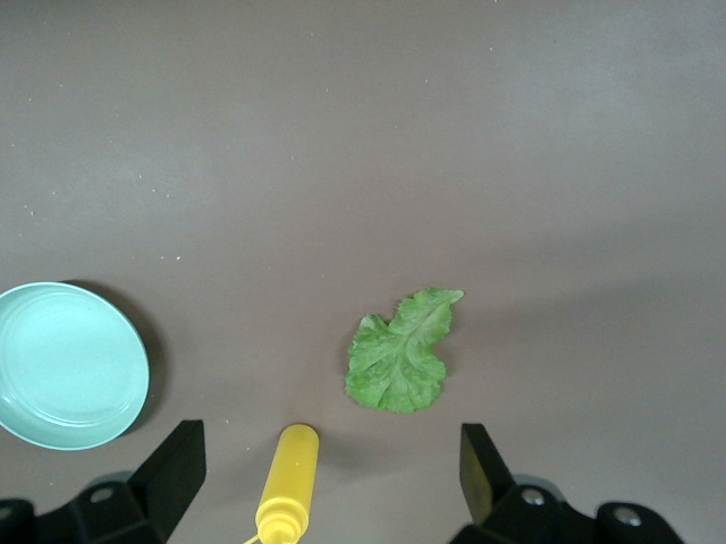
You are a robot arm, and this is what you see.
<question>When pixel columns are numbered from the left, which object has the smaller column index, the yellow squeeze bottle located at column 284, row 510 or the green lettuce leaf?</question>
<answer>the yellow squeeze bottle</answer>
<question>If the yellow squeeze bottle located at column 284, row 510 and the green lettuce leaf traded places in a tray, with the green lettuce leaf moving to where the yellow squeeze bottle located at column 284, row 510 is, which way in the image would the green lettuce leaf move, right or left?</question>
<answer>left</answer>
